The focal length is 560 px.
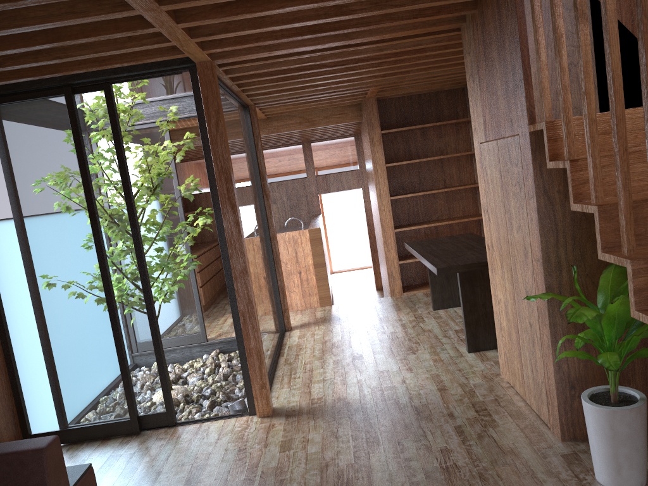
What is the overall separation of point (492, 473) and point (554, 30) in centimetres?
200

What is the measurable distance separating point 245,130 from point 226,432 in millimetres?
2800

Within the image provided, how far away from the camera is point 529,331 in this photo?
10.1 feet

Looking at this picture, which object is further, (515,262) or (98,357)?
(98,357)

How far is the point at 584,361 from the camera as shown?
2.80 meters

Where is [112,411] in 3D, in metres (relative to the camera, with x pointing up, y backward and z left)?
(-1.09, -3.72, 1.46)

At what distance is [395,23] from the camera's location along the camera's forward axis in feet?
10.4

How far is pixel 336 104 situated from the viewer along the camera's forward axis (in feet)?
21.5

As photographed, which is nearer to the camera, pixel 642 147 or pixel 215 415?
pixel 642 147

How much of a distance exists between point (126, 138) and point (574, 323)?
352 centimetres

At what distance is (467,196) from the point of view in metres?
6.86

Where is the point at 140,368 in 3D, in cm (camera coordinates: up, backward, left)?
(-81, -373, 128)

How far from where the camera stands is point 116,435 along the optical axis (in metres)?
3.73

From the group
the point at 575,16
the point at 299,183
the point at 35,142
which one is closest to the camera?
the point at 575,16

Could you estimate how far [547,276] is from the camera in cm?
274

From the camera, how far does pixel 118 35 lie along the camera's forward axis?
2.65 metres

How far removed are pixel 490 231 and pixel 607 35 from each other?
178cm

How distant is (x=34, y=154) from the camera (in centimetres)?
351

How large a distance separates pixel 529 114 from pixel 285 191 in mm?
6505

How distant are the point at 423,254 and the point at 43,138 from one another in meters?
3.00

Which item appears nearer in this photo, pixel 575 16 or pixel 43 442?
pixel 575 16

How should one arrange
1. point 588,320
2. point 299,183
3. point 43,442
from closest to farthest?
1. point 588,320
2. point 43,442
3. point 299,183

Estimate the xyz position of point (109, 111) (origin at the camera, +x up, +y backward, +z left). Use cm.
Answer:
(85, -351, 140)
